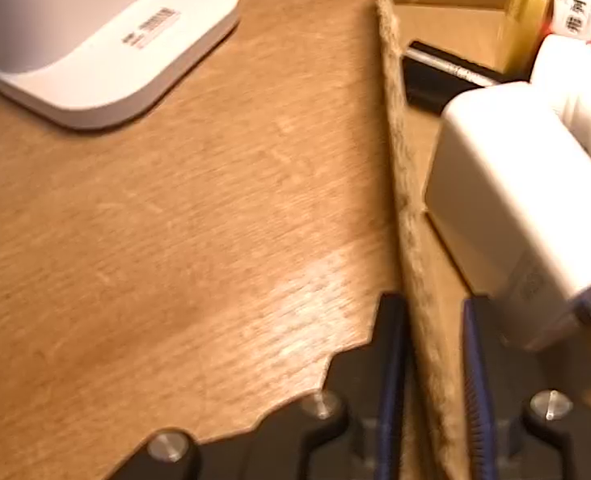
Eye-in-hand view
### I'd like to know which is nearer the camera: point <353, 143> or point <539, 306>.
point <539, 306>

### So how far away from us is point <112, 254> in this picture? Measure in inches. Number only.
5.7

### Depth of point <72, 309> from the viewer? Measure in inches. Number only.
5.4

### What depth would a depth sensor at the camera report for point <148, 242>? Measure in inches. Number only.
5.8

### I'd like the distance from the camera to point <381, 74>. Measure in inches. Number only.
7.3

### I'm checking: point <509, 180> further than 2 inches from the camera? True or false?
True

